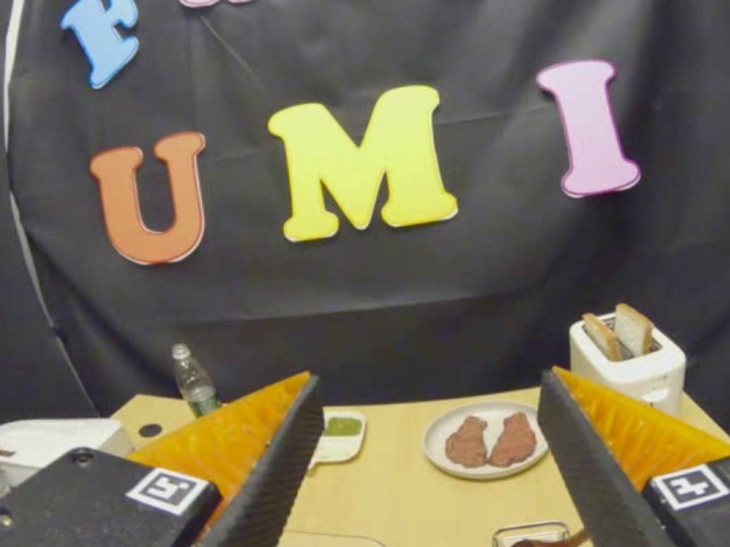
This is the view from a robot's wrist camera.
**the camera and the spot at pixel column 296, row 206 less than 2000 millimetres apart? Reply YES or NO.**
YES

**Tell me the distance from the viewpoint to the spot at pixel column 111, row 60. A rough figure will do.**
Approximately 809 millimetres

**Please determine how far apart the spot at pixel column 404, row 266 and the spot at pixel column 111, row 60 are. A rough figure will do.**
Approximately 888 millimetres

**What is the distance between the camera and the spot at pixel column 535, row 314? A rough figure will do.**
Approximately 858 millimetres

